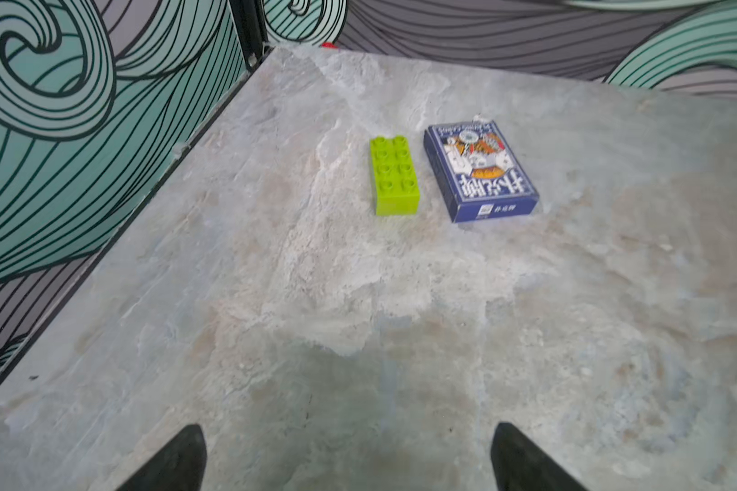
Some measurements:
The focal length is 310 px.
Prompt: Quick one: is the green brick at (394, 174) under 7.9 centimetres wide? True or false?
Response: True.

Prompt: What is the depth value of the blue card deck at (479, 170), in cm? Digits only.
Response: 23.9

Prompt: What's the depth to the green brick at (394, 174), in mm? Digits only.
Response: 241

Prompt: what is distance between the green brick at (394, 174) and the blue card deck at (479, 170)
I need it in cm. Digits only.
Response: 6.7

